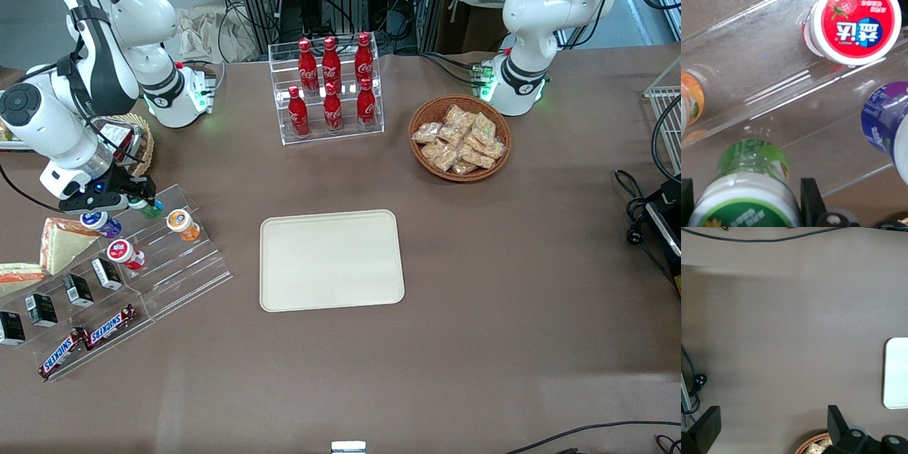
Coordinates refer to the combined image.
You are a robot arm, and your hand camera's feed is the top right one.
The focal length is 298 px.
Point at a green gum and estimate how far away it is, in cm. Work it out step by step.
Position in the image: (742, 226)
Edge pixels: (696, 205), (797, 205)
Size in pixels = 797 - 696 = 101 px
True size: about 4.5 cm
Distance from the camera = focal length * true size / size in pixels = 298 * 4.5 / 101 = 13.3 cm
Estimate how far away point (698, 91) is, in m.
0.26
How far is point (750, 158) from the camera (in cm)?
16.9
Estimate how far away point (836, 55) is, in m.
0.19
